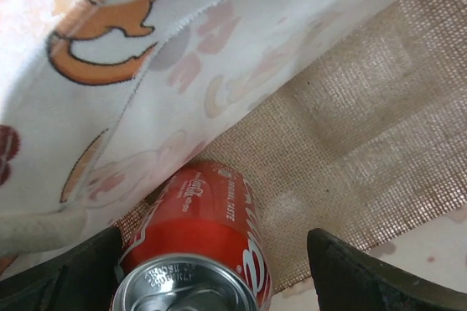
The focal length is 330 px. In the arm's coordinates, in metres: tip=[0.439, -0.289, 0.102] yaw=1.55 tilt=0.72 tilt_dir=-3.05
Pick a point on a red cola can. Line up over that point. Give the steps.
Red cola can: at (193, 297)
Where the gripper would land: (215, 237)
Gap right in the picture ≈ -0.004 m
Gap up in the picture ≈ -0.010 m
Picture right, in the arm's axes = (cos(yaw), sin(yaw)) = (cos(1.55), sin(1.55)) = (0.021, 1.000)
Picture up, in the arm's axes = (-sin(yaw), cos(yaw)) = (-1.000, 0.021)
Move = gap right · picture right + gap up · picture up = -0.004 · (0.021, 1.000) + (-0.010) · (-1.000, 0.021) = (0.010, -0.004) m
Target = tip + move = (0.439, -0.289) + (0.010, -0.004) = (0.449, -0.293) m
Length of the move = √(0.010² + (-0.004)²) = 0.011 m
Already lined up (within 0.02 m)? 0.011 < 0.02, so yes
